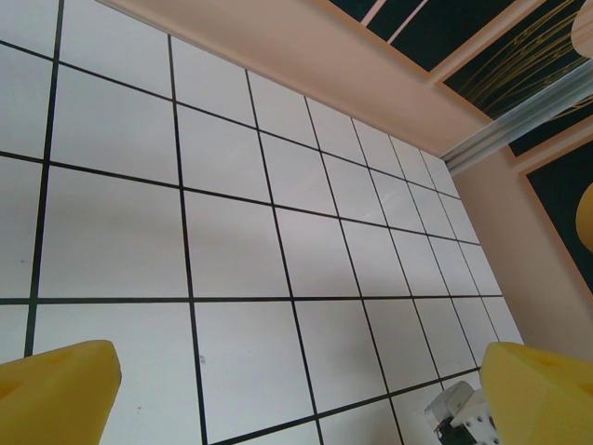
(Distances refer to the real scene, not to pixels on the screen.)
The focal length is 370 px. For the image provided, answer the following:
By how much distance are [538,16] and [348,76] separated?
0.28 m

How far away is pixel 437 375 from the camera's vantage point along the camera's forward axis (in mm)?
428

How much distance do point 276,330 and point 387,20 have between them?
42.1 cm

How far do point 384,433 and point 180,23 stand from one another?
1.587 ft

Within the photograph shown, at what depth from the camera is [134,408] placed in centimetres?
22.2

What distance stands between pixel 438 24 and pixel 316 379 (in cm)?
48.7

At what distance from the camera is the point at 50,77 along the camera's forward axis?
0.946 ft

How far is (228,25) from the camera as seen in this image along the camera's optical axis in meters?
0.44

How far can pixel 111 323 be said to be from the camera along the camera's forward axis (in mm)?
236

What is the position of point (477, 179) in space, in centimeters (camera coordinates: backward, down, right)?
(-79.6, -9.4, 39.2)

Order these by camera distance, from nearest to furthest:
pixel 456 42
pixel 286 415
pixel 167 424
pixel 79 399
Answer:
1. pixel 79 399
2. pixel 167 424
3. pixel 286 415
4. pixel 456 42

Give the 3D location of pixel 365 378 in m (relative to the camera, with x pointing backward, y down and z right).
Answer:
(-0.354, 0.151, 0.067)

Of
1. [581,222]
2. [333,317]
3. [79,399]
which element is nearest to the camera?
[79,399]

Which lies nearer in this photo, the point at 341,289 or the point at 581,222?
the point at 341,289

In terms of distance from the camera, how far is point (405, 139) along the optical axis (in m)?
0.73

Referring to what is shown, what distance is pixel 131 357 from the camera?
0.770 feet

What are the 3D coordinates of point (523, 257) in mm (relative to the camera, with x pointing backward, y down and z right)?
(-706, 67, 438)

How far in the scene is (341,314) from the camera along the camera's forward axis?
0.37 m

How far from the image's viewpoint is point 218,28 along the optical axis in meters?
0.44

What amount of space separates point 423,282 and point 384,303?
0.10 meters

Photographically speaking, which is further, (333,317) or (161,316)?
(333,317)

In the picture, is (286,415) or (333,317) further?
(333,317)

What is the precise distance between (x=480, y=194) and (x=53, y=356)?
0.84m
